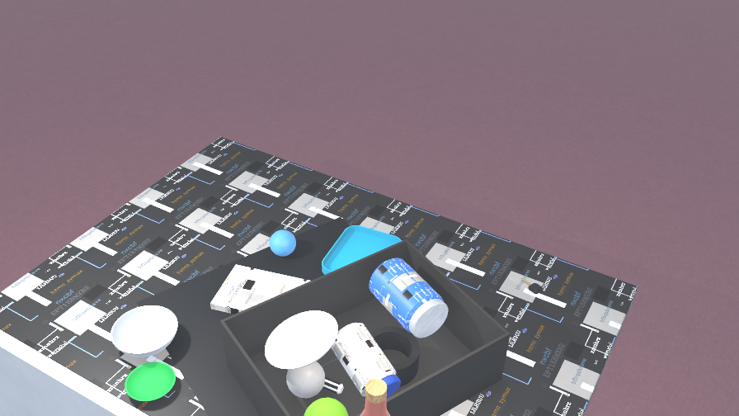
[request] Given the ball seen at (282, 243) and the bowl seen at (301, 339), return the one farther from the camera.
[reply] the ball
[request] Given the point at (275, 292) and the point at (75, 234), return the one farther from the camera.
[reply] the point at (75, 234)
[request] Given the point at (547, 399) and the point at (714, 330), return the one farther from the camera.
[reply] the point at (714, 330)
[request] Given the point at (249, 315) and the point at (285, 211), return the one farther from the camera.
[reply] the point at (285, 211)
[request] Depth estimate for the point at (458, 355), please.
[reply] 1.37 m
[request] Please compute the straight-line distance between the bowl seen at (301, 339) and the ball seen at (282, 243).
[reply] 0.31 m
